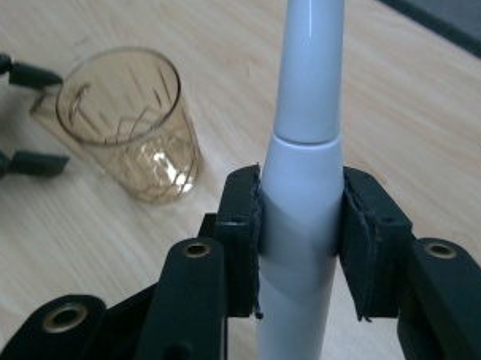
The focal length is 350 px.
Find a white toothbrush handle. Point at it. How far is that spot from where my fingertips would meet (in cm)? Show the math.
Where the fingertips would meet: pixel (294, 199), depth ≈ 11.2 cm
White toothbrush handle: pixel (302, 189), depth ≈ 8.5 cm
Forward = object depth − fingertip depth = 8.5 − 11.2 = -2.7 cm
Right of the fingertips ≈ 0.0 cm
Down from the fingertips ≈ -0.4 cm
Total distance = √(forward² + right² + down²) = √((-2.7)² + 0.0² + (-0.4)²) = 2.7 cm
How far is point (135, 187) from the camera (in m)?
0.254
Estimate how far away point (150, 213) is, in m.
0.283
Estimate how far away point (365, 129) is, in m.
0.319
